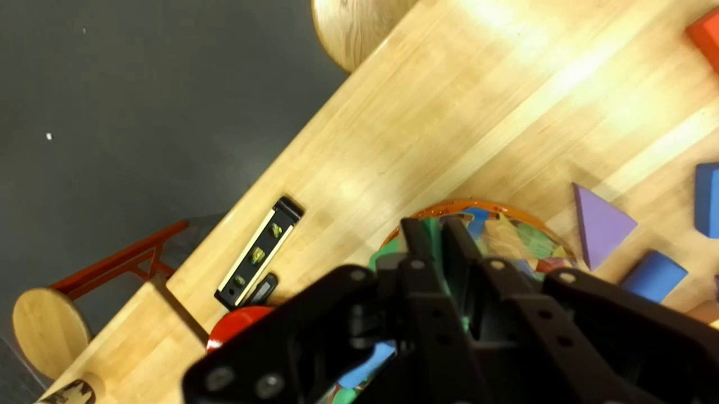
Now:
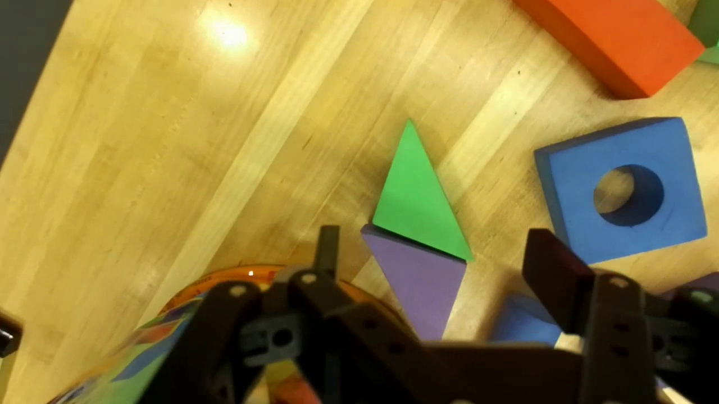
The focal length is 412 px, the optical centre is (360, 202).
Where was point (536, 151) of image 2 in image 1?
[699, 165]
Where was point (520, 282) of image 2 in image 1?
[661, 244]
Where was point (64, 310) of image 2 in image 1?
[338, 204]
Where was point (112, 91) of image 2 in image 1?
[418, 73]
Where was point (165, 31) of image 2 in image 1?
[468, 43]
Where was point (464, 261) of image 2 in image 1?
[634, 222]
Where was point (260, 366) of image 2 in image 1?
on the gripper
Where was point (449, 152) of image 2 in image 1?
[639, 154]
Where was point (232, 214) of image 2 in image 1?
[476, 165]
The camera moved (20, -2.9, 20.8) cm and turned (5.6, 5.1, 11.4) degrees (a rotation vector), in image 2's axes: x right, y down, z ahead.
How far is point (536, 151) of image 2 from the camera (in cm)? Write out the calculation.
Match in image 1: (699, 165)
Lens distortion: small
With the camera's turn undone = (699, 165) rotated by (-5.6, -5.1, -11.4) degrees = (630, 148)
Parallax in x = 630 - 536 = 94 px
Pixels from centre = 630 - 360 = 270 px
Depth = (focal length * move right - pixels from centre * move ahead) / parallax = (412 * 20 - 270 * 20.8) / 94 = (8240 - 5616) / 94 = 2624 / 94 = 27.9 cm
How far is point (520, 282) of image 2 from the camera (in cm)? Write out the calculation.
Match in image 1: (661, 244)
Lens distortion: small
With the camera's turn undone = (661, 244) rotated by (-5.6, -5.1, -11.4) degrees = (616, 227)
Parallax in x = 616 - 520 = 96 px
Pixels from centre = 616 - 360 = 256 px
Depth = (focal length * move right - pixels from centre * move ahead) / parallax = (412 * 20 - 256 * 20.8) / 96 = (8240 - 5324.8) / 96 = 2915.2 / 96 = 30.4 cm
